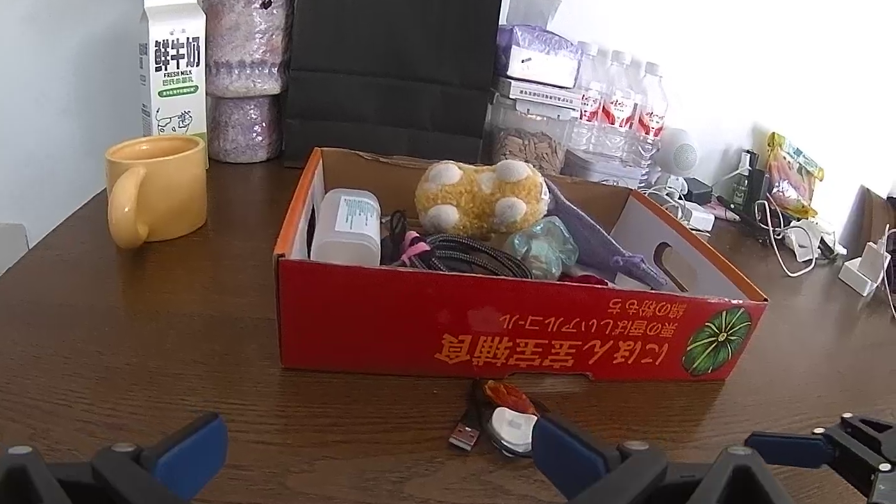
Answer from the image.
Taking depth into account, the red cardboard box near x=512, y=334 and the milk carton near x=174, y=71 are 48.5cm apart.
Edge to edge, the yellow plush toy spans 5.5cm.
The estimated distance from the yellow mug near x=156, y=199 to the USB plug near x=466, y=435 is 30.9cm.
When the black paper bag and the white bottle are compared by camera distance, the farther is the black paper bag.
